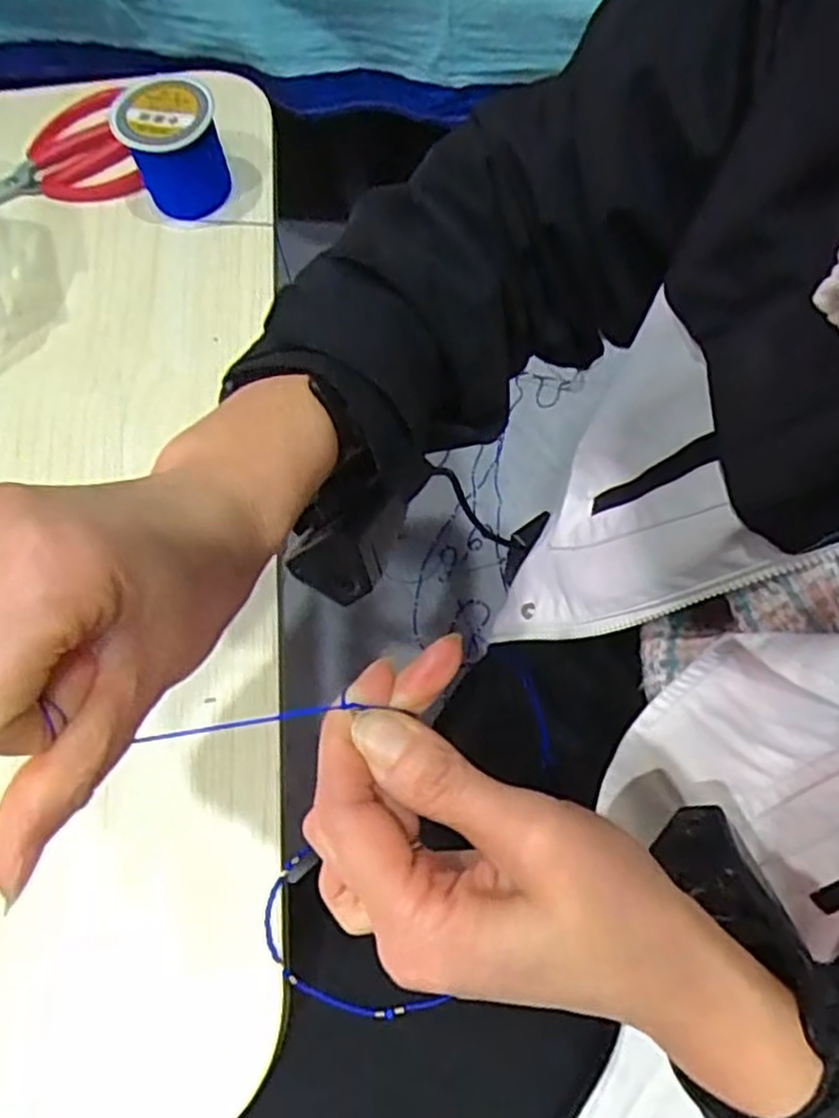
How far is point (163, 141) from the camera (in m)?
0.410
